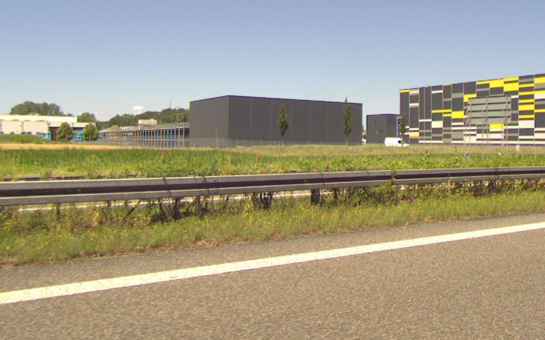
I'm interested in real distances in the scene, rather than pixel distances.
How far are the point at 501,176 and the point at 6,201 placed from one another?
35.7 ft

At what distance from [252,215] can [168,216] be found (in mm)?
1351

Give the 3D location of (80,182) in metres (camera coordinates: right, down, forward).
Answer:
(-2.74, 0.17, 6.84)

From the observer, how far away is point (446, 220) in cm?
834

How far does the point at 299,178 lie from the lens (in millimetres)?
8975

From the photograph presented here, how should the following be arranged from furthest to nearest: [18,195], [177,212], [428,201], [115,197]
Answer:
[428,201] > [177,212] > [115,197] > [18,195]

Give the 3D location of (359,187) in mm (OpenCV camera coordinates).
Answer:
(1726, 325, 9732)

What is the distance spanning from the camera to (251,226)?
23.6 feet

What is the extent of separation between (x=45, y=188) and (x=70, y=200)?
45cm

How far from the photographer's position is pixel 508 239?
7.00 m

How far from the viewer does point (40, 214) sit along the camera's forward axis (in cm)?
683

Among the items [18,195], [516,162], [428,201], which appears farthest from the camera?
[516,162]

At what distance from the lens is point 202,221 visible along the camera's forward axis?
23.9ft

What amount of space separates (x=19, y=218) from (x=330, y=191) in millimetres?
6222

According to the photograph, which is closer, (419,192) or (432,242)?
(432,242)

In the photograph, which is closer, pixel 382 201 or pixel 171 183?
pixel 171 183

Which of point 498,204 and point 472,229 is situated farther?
point 498,204

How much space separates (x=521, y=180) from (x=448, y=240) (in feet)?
24.2

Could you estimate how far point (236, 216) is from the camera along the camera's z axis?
8042 mm

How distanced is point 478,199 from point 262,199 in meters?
4.71

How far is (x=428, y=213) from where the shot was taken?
29.3ft

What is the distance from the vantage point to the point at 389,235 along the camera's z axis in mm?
7044

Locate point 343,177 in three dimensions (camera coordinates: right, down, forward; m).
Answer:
(1.37, 0.13, 9.49)
